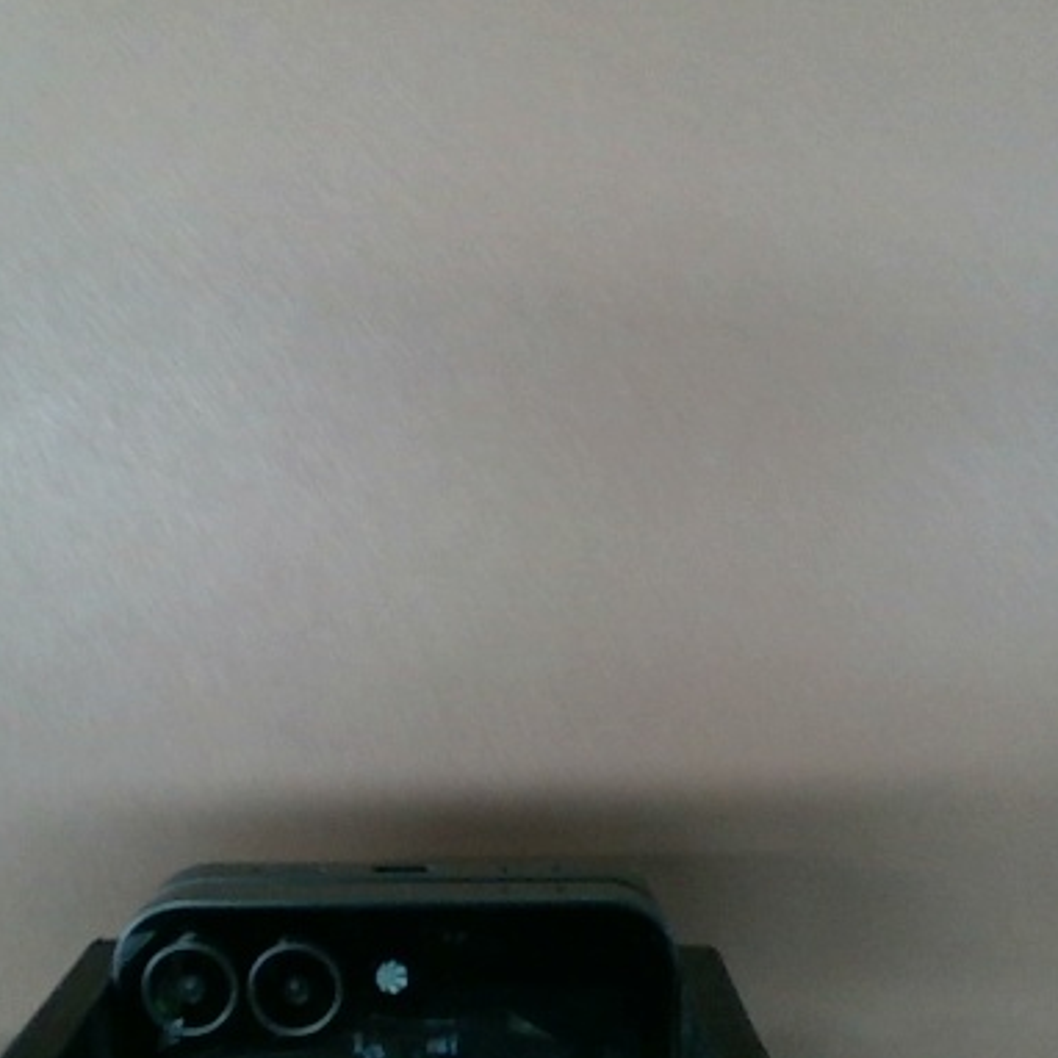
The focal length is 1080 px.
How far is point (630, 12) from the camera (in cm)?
17.9
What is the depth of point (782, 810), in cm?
17.4
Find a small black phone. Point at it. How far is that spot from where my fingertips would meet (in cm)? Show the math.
Where the fingertips would meet: at (403, 985), depth ~ 16.4 cm
Small black phone: at (366, 1045), depth ~ 13.2 cm
Forward = object depth - fingertip depth = 13.2 - 16.4 = -3.2 cm
Right of the fingertips ~ -0.3 cm
Down from the fingertips ~ -0.5 cm
Distance = sqrt(forward**2 + right**2 + down**2) = sqrt((-3.2)**2 + (-0.3)**2 + (-0.5)**2) = 3.3 cm
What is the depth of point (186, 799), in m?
0.165
